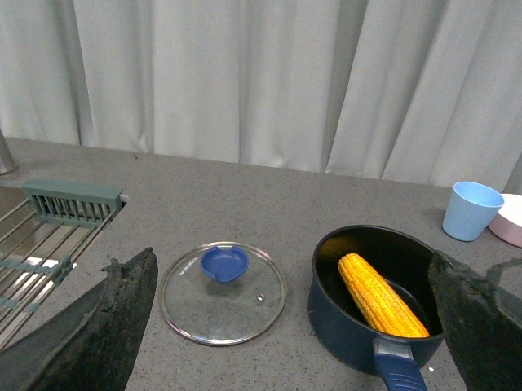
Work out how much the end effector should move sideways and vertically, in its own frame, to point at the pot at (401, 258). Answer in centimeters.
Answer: Right: 18.0 centimeters and down: 21.9 centimeters.
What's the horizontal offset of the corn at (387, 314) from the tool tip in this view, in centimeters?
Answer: Right: 12.7 centimeters.
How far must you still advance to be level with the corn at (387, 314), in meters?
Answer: 0.163 meters.
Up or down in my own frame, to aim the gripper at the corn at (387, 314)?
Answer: Down.
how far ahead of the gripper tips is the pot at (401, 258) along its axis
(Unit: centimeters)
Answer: 26.0 centimeters.
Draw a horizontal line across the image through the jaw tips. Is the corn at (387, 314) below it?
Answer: Yes.
